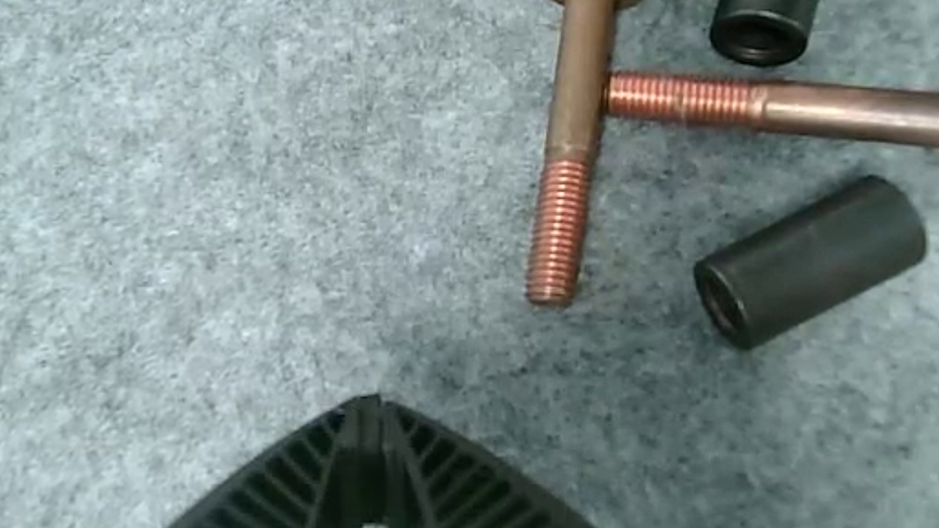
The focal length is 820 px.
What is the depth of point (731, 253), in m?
0.14
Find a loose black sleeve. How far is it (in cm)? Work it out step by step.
Pixel: (812, 260)
Opposite edges: (788, 214), (834, 305)
Span in pixels = √((834 - 788)² + (305 - 214)²) = 102 px
Actual span ≈ 1.7 cm
Distance = focal length × actual span / span in pixels = 820 × 1.7 / 102 = 13.7 cm
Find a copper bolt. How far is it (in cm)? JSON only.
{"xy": [570, 114], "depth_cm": 15.9}
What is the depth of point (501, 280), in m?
0.16
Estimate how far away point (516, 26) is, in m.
0.18
